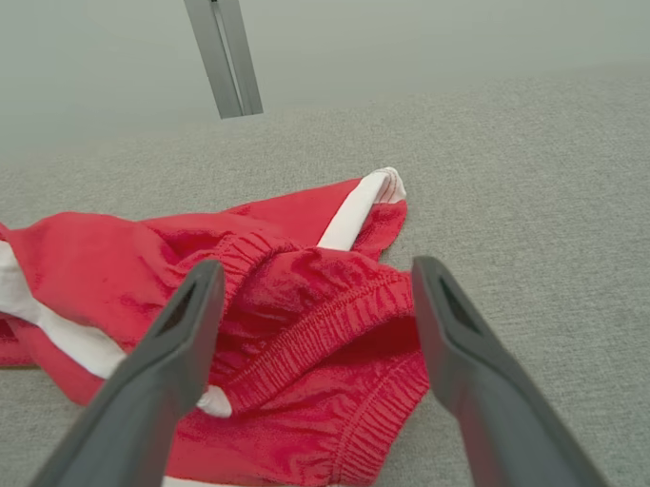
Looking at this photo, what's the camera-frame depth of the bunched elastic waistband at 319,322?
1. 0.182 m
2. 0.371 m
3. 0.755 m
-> 1. 0.182 m
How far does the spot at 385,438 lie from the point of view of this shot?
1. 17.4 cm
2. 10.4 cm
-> 1. 17.4 cm
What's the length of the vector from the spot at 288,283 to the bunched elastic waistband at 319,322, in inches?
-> 0.7 in
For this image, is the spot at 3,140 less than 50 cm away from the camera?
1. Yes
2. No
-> 2. No
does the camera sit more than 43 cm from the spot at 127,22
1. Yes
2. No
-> 1. Yes
